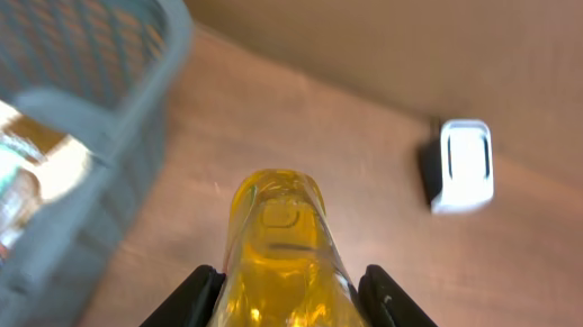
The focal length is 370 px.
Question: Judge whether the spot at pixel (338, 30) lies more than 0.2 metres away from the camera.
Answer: yes

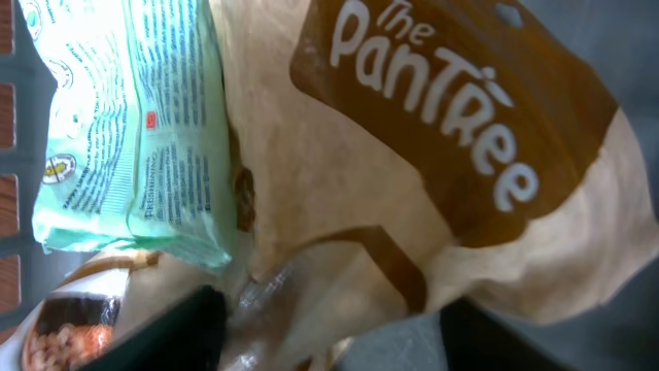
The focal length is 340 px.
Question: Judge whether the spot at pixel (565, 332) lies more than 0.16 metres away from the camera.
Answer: no

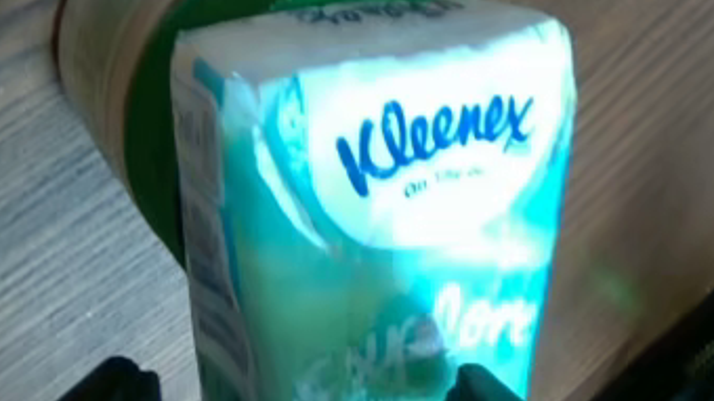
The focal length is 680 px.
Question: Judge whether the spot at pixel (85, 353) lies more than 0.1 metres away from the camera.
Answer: yes

